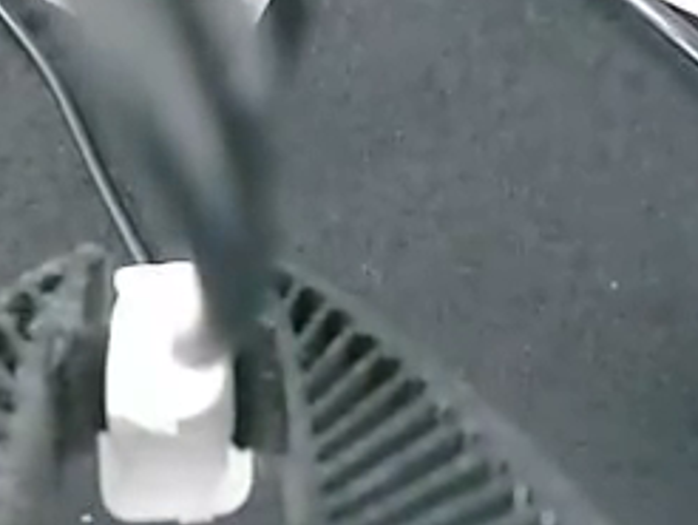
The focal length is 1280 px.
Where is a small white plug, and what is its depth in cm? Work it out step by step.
Position in the image: (163, 418)
Edges: (106, 393), (234, 393)
Apparent size = 234 - 106 = 128 px
True size ≈ 1.2 cm
Distance from the camera = focal length · true size / apparent size = 1280 · 1.2 / 128 = 12.0 cm
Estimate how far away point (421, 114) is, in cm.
26.6
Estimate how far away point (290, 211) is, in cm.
25.9
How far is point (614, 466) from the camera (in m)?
0.233
